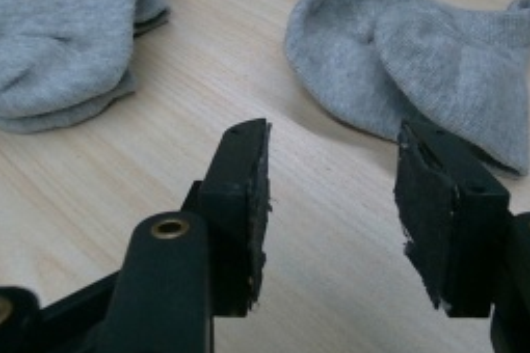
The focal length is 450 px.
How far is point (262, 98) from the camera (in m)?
0.18
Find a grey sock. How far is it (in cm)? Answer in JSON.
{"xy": [400, 59], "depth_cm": 14.8}
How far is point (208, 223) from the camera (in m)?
0.07
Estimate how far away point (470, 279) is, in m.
0.07
